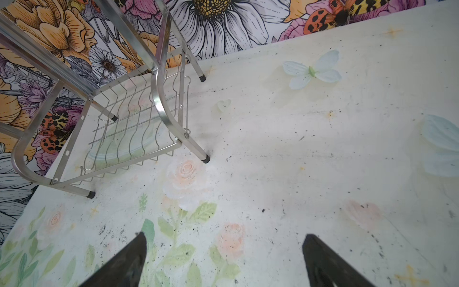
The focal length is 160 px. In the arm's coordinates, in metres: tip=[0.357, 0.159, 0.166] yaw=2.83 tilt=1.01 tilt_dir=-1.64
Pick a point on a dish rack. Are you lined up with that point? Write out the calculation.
Dish rack: pixel (137, 133)
Spot straight below the gripper: (264, 244)
Gap right in the picture: about -0.308 m
Gap up in the picture: about 0.252 m
Picture right, in the arm's axes = (cos(yaw), sin(yaw)) = (cos(2.83), sin(2.83)) = (-0.952, 0.307)
Picture up, in the arm's axes = (-sin(yaw), cos(yaw)) = (-0.307, -0.952)
Move = gap right * picture right + gap up * picture up = -0.308 * (-0.952, 0.307) + 0.252 * (-0.307, -0.952) = (0.216, -0.334) m
Target = tip + move = (0.357, 0.159) + (0.216, -0.334) = (0.573, -0.175) m
Distance to move = sqrt(0.216^2 + (-0.334)^2) = 0.398 m
Lined up (within 0.02 m)? 0.398 >= 0.02, so no
